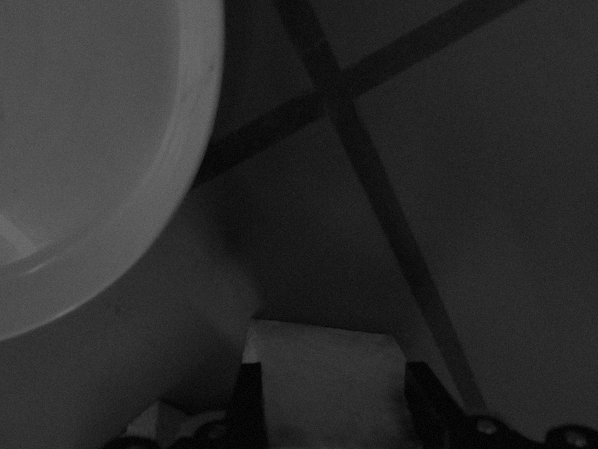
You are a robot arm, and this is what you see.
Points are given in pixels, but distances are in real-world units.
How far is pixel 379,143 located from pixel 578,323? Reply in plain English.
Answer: Around 13.8 cm, point to point.
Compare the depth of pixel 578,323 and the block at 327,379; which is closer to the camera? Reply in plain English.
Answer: I'd say the block at 327,379.
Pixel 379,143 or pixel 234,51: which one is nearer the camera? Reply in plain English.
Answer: Pixel 234,51 is closer.
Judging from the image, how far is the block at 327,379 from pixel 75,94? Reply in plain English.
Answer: Best guess: 11.3 cm.
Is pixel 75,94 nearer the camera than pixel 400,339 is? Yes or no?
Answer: Yes
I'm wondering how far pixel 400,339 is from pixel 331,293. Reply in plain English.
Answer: Around 4.1 cm.
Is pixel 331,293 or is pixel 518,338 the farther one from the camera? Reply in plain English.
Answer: Pixel 518,338 is deeper.
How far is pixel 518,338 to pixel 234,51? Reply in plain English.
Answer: They're about 17.3 cm apart.
